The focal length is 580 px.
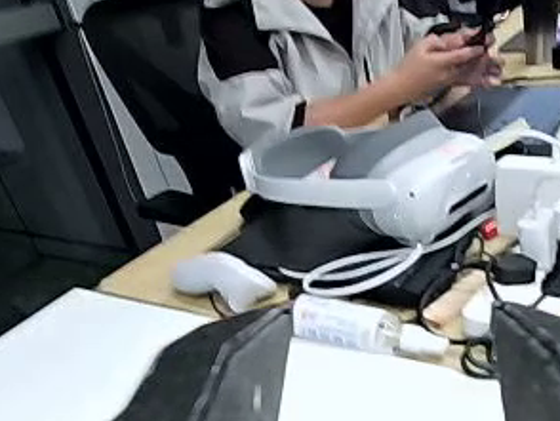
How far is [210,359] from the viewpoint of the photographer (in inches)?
2.93

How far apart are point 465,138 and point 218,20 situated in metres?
0.58

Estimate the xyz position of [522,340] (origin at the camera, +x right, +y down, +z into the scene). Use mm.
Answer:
(33, 18, 75)

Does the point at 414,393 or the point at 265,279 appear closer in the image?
the point at 414,393

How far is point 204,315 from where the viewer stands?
23.34 inches

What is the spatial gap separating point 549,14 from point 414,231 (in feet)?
2.84

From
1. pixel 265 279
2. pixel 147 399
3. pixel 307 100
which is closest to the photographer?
pixel 147 399

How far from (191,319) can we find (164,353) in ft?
1.70

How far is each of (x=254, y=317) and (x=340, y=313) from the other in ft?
1.33

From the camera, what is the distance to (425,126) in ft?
1.91

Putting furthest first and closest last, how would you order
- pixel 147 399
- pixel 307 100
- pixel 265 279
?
pixel 307 100
pixel 265 279
pixel 147 399

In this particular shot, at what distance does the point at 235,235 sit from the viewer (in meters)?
0.75

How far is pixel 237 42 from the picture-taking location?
1.02 m

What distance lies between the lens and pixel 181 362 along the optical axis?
0.247 feet

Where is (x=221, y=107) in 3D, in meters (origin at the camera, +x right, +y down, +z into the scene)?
(-0.090, -0.165, 1.008)

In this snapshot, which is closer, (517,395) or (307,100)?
(517,395)

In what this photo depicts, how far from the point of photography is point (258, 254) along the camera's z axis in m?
0.65

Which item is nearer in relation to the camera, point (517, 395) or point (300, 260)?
point (517, 395)

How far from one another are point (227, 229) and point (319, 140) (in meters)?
0.17

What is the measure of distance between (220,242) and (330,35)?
1.703ft

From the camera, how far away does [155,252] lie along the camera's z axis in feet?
2.50

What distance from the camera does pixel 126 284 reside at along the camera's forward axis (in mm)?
694

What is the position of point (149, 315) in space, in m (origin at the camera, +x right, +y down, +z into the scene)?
(-0.129, 0.107, 0.608)
